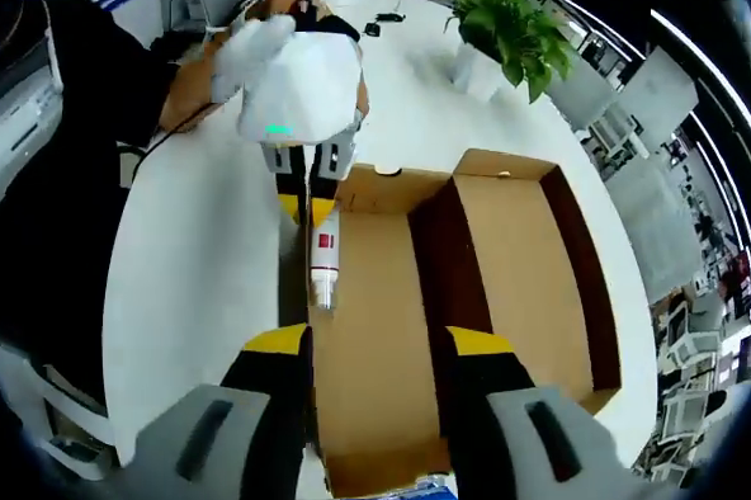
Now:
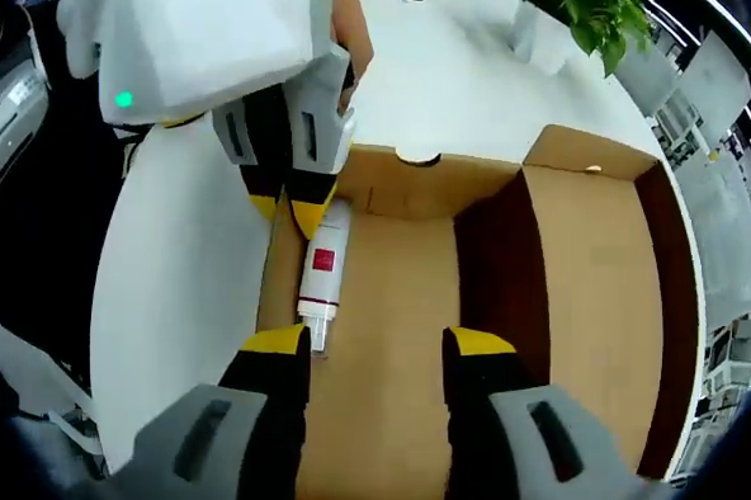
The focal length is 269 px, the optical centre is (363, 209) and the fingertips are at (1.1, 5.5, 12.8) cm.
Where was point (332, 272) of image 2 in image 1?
[332, 249]
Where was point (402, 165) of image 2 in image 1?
[377, 176]
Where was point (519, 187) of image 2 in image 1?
[451, 190]
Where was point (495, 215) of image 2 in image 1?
[436, 212]
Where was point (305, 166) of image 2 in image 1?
[326, 175]
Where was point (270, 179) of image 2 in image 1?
[297, 183]
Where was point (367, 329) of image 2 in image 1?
[357, 295]
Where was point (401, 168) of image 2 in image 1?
[376, 178]
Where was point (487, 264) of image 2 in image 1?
[434, 246]
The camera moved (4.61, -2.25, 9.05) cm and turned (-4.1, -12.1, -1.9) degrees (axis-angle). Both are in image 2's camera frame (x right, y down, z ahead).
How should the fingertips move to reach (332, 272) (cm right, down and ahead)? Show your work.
Same point in image 1: (332, 249)
Lens distortion: small
Without the rotation = (332, 249) rotated by (4.1, 12.1, 1.9) degrees = (388, 229)
Parallax in x = 388 − 332 = 56 px
Pixels from centre = 388 − 363 = 25 px
Depth = (focal length × move right − pixels from centre × move ahead) ÷ parallax = (269 × 4.61 − 25 × 9.05) ÷ 56 = (1240.09 − 226.25) ÷ 56 = 1013.84 ÷ 56 = 18.1 cm
Right of the camera = (x − centre x) × depth ÷ focal length = (332 − 363) × 18.1 ÷ 269 = -2.1 cm
Down from the camera = (y − centre y) × depth ÷ focal length = (272 − 209) × 18.1 ÷ 269 = 4.2 cm
From the fingertips = (right, down, depth) − fingertips = (-2.1, 4.2, 18.1) − (1.1, 5.5, 12.8) = (-3.2, -1.3, 5.3) cm
Is that point where the fingertips would close? no
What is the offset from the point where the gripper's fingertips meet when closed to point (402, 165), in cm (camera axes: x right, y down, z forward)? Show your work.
Same point in image 1: (377, 176)
Lens distortion: small
Without the rotation = (377, 176) rotated by (4.1, 12.1, 1.9) degrees = (437, 156)
Parallax in x = 437 − 402 = 35 px
Pixels from centre = 437 − 363 = 74 px
Depth = (focal length × move right − pixels from centre × move ahead) ÷ parallax = (269 × 4.61 − 74 × 9.05) ÷ 35 = (1240.09 − 669.7) ÷ 35 = 570.39 ÷ 35 = 16.3 cm
Right of the camera = (x − centre x) × depth ÷ focal length = (402 − 363) × 16.3 ÷ 269 = 2.4 cm
Down from the camera = (y − centre y) × depth ÷ focal length = (165 − 209) × 16.3 ÷ 269 = -2.7 cm
From the fingertips = (right, down, depth) − fingertips = (2.4, -2.7, 16.3) − (1.1, 5.5, 12.8) = (1.3, -8.2, 3.5) cm
Is that point where the fingertips would close? no
